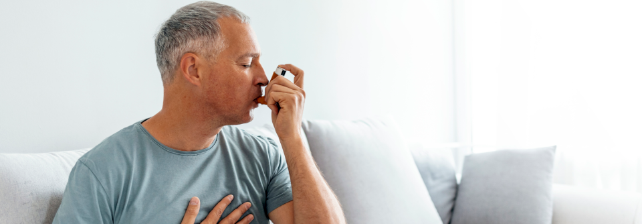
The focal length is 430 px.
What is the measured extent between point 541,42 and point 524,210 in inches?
46.4

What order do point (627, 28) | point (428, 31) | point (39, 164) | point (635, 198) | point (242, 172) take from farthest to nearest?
point (428, 31) → point (627, 28) → point (635, 198) → point (242, 172) → point (39, 164)

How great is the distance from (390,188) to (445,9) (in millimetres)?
1737

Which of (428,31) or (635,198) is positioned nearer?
(635,198)

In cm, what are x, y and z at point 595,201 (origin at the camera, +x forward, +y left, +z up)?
(163, -103, -34)

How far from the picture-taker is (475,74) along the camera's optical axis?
9.23ft

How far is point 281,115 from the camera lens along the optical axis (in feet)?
3.52

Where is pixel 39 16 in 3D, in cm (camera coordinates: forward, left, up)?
(120, 78, 26)

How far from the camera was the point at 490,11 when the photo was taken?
2.71 metres

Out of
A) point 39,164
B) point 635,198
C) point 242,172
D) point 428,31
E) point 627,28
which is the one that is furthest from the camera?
point 428,31

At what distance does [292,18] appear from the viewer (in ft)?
6.30

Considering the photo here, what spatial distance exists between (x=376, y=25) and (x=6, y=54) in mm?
1709

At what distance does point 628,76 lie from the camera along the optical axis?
208 cm

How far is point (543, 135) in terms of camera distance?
2.44 meters

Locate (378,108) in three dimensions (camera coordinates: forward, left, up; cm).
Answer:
(238, -32, 2)

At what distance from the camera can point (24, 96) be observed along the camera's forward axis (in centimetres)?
117

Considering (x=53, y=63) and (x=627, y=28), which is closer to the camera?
(x=53, y=63)

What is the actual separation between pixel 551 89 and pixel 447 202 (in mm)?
1021

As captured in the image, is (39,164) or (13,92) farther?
(13,92)

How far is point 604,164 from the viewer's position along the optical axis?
7.08ft

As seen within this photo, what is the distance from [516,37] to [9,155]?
250 centimetres

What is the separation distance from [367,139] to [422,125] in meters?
1.16

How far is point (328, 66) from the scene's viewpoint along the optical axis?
82.4 inches
